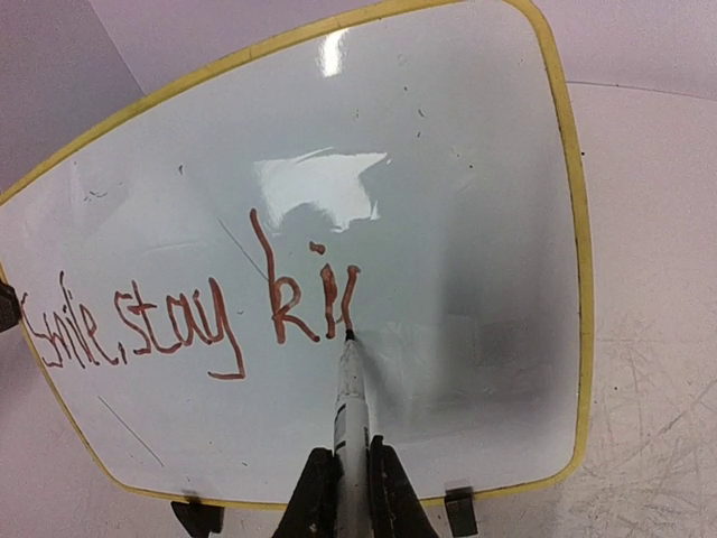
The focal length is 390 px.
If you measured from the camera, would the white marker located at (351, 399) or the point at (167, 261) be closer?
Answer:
white marker located at (351, 399)
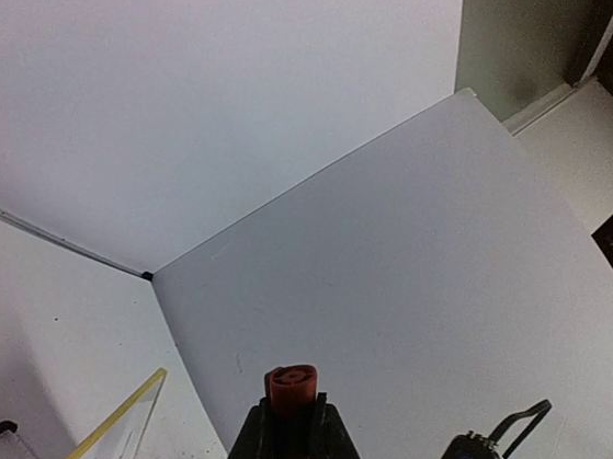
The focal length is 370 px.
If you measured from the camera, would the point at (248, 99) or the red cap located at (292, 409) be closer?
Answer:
red cap located at (292, 409)
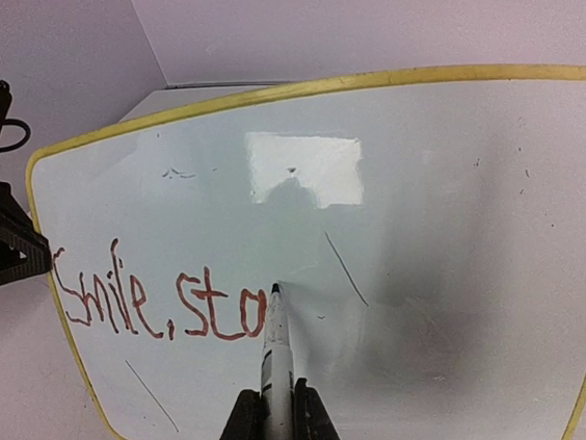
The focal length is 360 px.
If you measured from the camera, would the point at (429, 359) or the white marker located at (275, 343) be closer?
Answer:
white marker located at (275, 343)
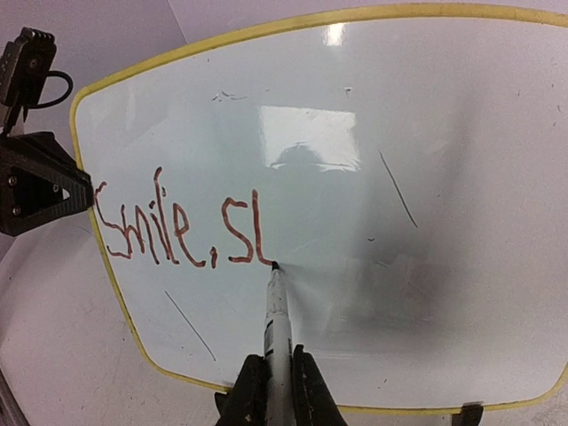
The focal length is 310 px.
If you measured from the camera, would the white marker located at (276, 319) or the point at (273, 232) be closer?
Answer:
white marker located at (276, 319)
